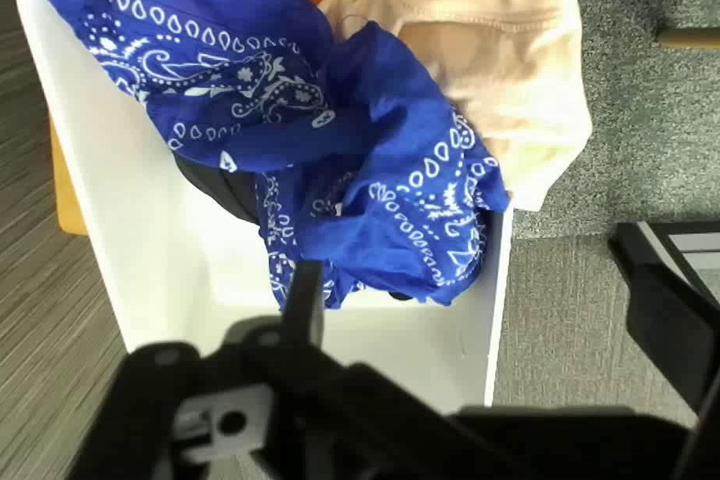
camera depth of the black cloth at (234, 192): 19 in.
